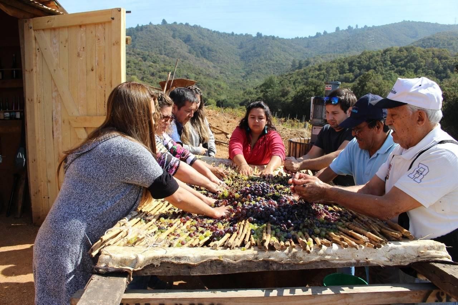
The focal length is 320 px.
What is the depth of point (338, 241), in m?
1.801
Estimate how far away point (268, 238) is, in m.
1.839
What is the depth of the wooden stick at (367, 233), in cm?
187.6
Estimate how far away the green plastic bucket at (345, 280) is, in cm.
256.4
